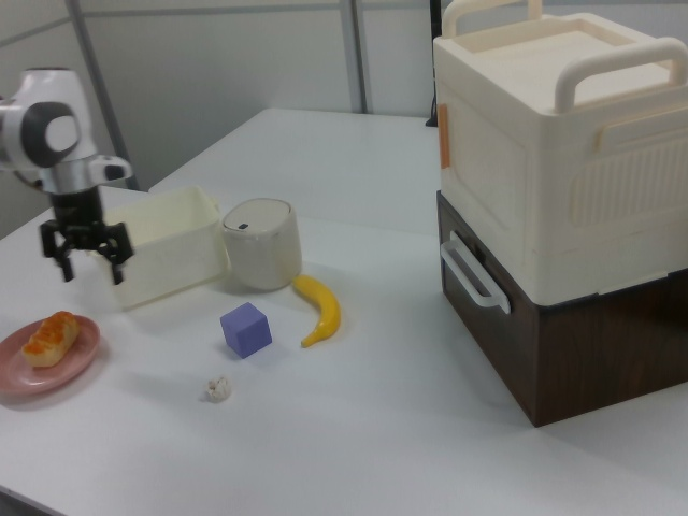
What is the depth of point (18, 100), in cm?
88.7
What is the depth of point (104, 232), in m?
1.050
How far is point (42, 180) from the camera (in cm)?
99.7
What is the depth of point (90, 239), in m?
1.045
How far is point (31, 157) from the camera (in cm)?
87.8
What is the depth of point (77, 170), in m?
0.986
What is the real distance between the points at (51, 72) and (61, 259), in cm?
31.2
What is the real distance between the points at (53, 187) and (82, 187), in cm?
4.1
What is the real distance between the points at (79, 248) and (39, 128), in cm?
25.2
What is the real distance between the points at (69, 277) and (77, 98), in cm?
31.2
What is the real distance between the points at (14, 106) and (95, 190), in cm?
19.2
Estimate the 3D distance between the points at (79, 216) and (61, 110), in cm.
17.5
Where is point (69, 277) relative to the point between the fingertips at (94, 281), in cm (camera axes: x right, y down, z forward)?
-4.3, -0.5, 0.3
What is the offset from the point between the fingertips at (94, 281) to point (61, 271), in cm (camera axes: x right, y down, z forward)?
-5.4, -1.6, -0.2
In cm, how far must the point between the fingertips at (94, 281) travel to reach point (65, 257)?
6.1
